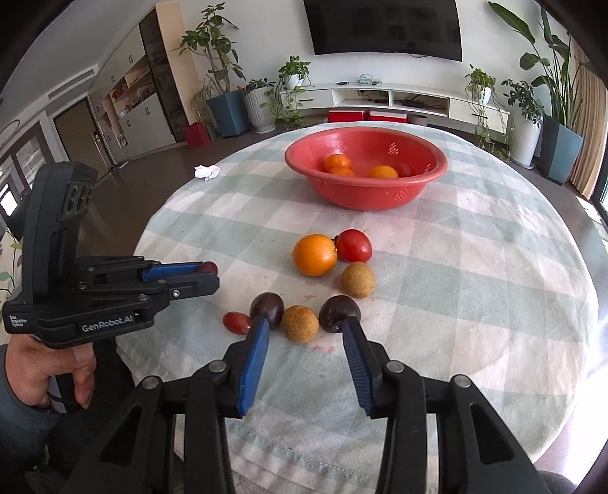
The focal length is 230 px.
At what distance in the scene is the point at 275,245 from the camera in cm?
24.1

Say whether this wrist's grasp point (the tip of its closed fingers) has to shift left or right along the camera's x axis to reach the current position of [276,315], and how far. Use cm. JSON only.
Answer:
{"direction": "left", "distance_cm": 2.1}

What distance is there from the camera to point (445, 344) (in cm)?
14.2

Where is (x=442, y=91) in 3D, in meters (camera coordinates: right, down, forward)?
(1.183, -1.486, 1.321)

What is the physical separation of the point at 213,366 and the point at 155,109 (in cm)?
392.2

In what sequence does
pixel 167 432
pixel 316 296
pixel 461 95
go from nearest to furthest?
1. pixel 167 432
2. pixel 316 296
3. pixel 461 95

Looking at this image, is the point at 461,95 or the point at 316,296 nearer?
the point at 316,296

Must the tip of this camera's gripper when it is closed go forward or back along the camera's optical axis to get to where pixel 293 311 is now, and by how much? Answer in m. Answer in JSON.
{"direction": "forward", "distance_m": 0.033}

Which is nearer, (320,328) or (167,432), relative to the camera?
(167,432)

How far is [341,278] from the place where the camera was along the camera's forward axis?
0.200 metres

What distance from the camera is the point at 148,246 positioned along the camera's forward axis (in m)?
0.285

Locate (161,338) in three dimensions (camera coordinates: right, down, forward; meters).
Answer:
(-0.132, 0.068, 0.177)

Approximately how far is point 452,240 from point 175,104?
138.63 inches

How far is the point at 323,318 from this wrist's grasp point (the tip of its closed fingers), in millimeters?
32

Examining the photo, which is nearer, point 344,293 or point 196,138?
point 344,293

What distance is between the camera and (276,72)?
177.9 centimetres

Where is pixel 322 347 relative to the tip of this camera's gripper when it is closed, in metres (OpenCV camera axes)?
(0.011, 0.024, 0.032)

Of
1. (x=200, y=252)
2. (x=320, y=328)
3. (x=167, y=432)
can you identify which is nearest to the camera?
(x=167, y=432)

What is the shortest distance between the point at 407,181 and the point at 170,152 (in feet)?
11.932

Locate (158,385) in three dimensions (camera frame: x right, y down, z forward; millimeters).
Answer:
(-52, 43, 62)

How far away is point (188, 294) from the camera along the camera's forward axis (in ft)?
0.518

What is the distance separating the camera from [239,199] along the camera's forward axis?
315mm

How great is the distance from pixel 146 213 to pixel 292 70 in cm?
179.6

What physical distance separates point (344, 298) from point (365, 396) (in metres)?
0.093

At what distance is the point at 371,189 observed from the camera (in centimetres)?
20.3

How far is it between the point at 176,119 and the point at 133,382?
3.542m

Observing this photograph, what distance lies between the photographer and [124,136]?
300.4 centimetres
